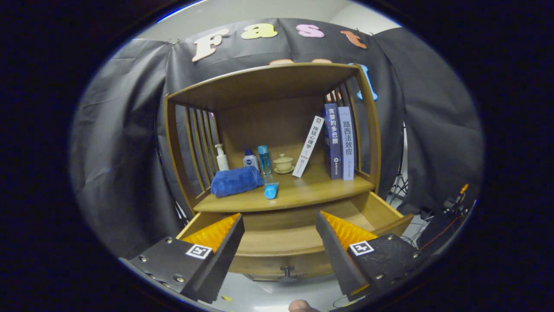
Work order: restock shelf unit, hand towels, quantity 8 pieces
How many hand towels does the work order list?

8 pieces

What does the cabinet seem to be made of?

It seems to be made of wood.

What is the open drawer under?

The shelf holding the books and bottles

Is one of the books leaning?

Yes, the white book is leaning to one side.

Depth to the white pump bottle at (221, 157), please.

Somewhere near 22.1 inches.

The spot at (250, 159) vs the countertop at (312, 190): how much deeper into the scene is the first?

Something like 8.2 inches.

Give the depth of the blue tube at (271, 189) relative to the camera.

Looks like 14.5 inches.

